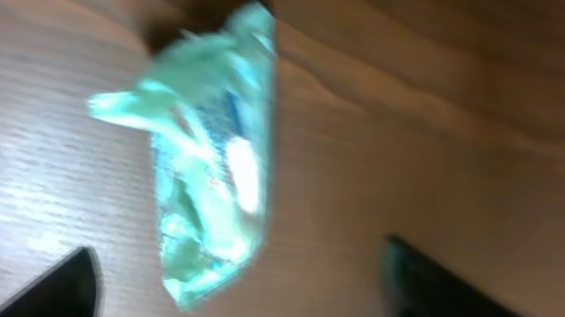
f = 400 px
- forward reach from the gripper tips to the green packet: 6.6 centimetres.
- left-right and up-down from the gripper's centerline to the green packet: Left 1.1 centimetres; up 2.0 centimetres.
